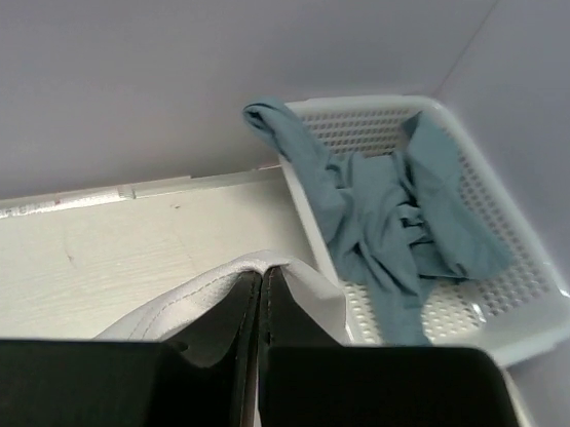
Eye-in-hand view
Depth comparison of pixel 233,172 and pixel 86,114: the farther is pixel 233,172.
In camera coordinates, pixel 505,373 has a depth of 19.2 inches.
From the viewpoint of this photo, pixel 393,59 is 19.5 inches away.
In this photo, of pixel 296,233 and pixel 324,7, the one closer to the camera is pixel 324,7.
Relative to the camera, pixel 487,102 sits at a depth of 19.8 inches.
